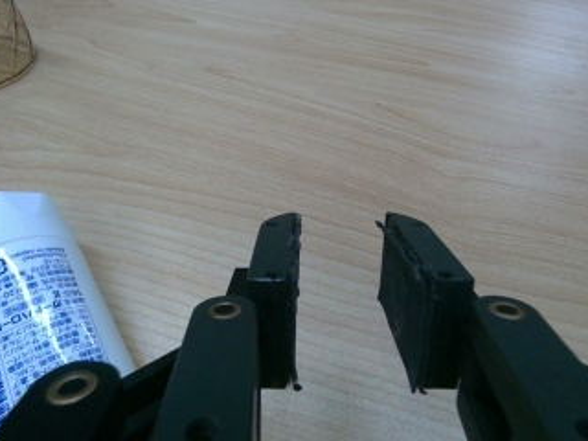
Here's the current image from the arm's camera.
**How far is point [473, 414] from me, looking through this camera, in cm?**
6.8 centimeters

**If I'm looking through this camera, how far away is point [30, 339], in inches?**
4.9 inches

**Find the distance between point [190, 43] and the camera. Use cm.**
28.4 centimeters

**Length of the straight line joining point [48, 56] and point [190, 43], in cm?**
9.5 centimeters

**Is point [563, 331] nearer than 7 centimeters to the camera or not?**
No

